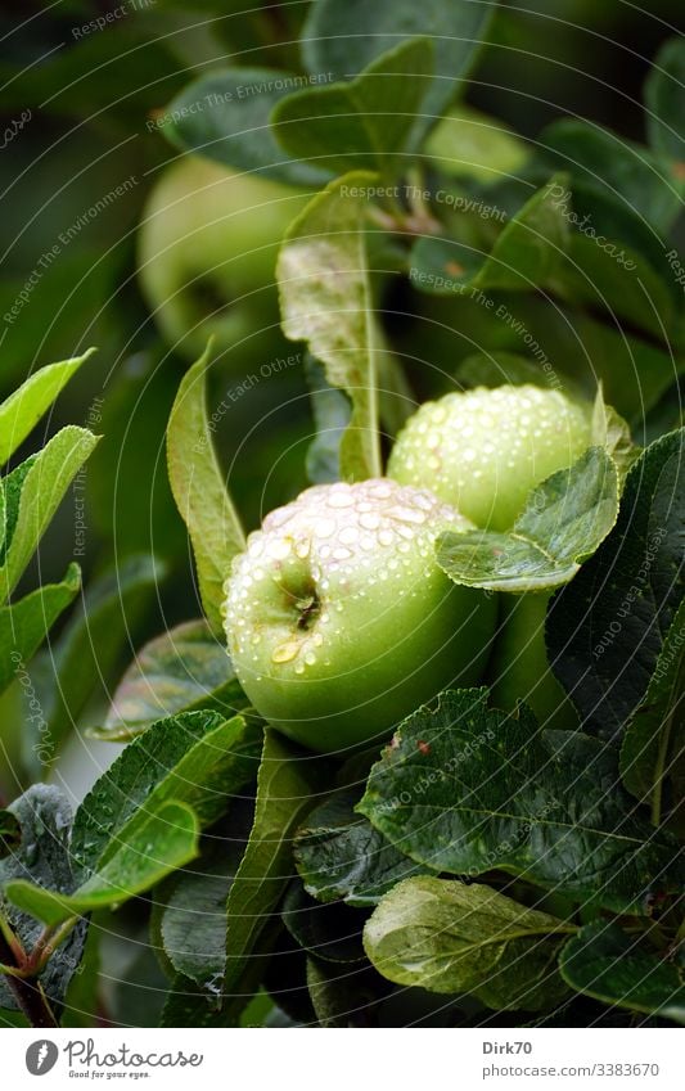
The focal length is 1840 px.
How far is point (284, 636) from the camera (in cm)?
41.1
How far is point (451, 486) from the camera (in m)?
0.44
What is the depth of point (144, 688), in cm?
48.8
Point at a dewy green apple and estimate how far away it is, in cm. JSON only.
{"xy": [351, 613], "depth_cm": 40.4}
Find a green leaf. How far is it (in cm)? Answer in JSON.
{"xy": [517, 803], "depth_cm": 39.8}
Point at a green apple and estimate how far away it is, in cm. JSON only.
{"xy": [494, 495], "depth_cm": 43.9}
